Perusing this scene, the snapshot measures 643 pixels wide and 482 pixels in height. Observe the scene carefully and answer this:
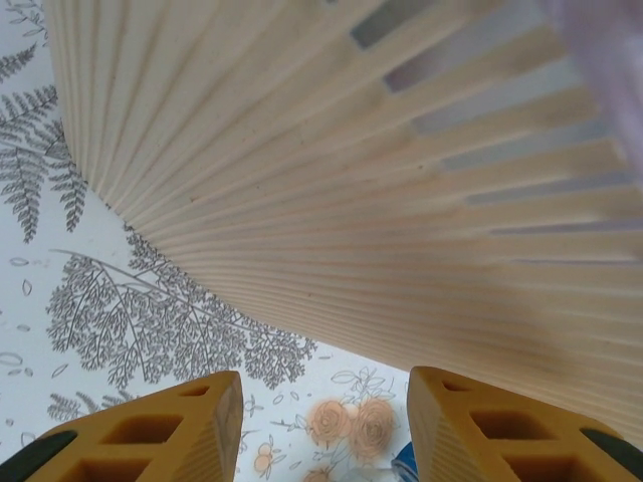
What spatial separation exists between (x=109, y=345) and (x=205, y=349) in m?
0.05

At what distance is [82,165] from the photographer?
183 mm

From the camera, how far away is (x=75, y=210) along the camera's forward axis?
0.20 m

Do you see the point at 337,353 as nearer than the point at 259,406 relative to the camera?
No

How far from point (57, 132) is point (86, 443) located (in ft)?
0.60

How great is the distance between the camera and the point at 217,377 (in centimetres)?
8.6

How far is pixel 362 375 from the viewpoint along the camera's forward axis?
0.948 feet

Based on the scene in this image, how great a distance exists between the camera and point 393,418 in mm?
303

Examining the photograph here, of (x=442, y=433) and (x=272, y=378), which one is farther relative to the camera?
(x=272, y=378)

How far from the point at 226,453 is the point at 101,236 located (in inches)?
6.19

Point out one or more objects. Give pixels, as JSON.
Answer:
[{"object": "bin", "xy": [351, 200]}]

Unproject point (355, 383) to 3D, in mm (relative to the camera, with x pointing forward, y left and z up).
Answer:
(285, -27, -102)

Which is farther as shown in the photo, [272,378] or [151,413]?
[272,378]

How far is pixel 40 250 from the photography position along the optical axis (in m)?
0.19

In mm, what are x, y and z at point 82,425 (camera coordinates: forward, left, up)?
(67, 40, -31)

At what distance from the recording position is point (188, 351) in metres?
0.22

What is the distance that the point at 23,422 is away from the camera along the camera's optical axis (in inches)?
6.96

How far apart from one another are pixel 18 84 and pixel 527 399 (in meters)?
0.24
